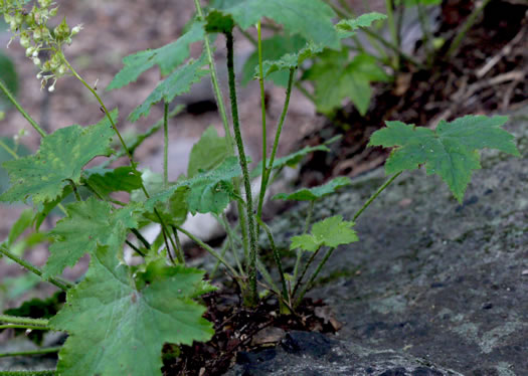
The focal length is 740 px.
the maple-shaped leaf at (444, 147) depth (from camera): 0.488 m.
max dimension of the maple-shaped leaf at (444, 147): 0.095 m.
